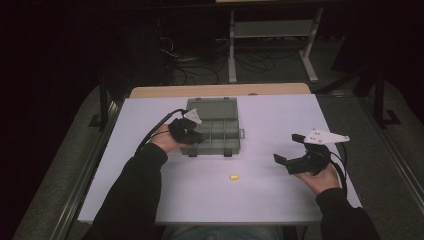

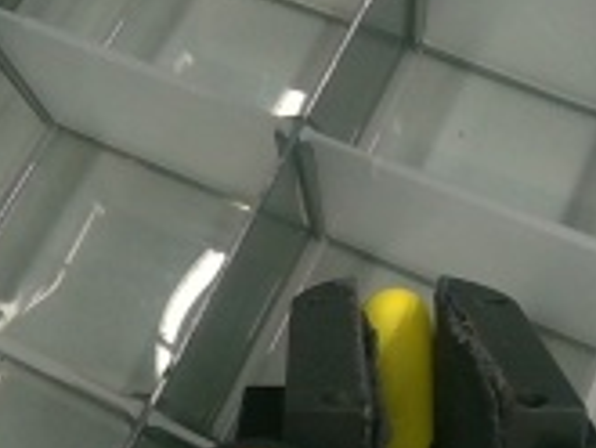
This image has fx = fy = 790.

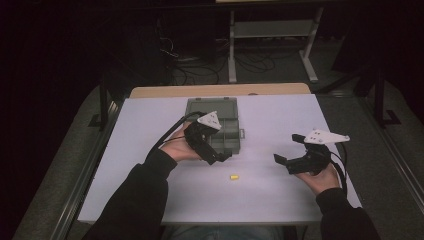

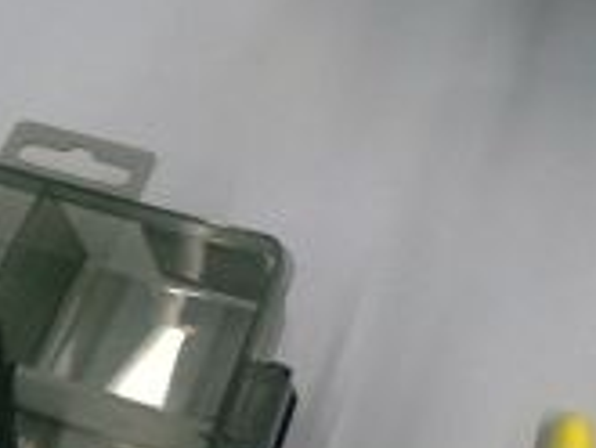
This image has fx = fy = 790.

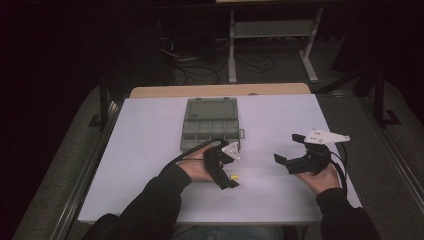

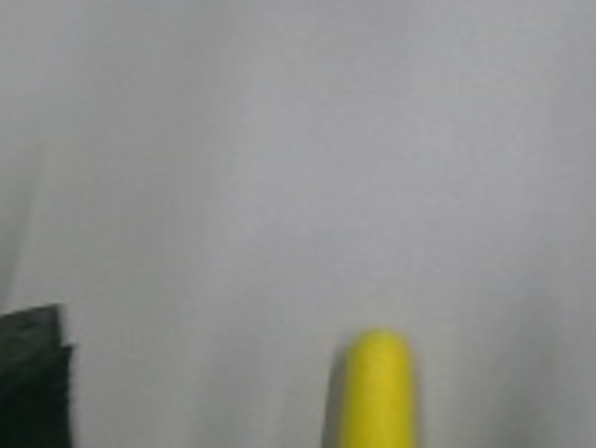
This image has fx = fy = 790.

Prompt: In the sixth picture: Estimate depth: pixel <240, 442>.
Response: 0.13 m

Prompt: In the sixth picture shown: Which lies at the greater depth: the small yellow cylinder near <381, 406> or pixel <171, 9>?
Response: pixel <171, 9>

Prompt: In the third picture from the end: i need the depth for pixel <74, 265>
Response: 0.23 m

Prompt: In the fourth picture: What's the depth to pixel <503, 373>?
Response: 0.22 m

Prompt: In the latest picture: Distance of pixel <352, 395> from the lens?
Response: 0.12 m

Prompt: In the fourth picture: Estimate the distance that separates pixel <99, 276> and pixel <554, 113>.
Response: 0.16 m

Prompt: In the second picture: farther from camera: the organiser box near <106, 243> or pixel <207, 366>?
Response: the organiser box near <106, 243>

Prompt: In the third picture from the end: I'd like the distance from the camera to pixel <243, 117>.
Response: 0.27 m

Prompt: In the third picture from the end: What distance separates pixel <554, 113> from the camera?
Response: 0.26 m

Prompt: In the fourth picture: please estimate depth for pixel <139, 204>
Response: 0.20 m

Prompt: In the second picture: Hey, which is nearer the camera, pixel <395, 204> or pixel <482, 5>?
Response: pixel <395, 204>

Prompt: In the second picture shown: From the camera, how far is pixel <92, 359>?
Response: 0.15 m

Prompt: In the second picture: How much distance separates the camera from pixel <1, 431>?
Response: 0.15 m

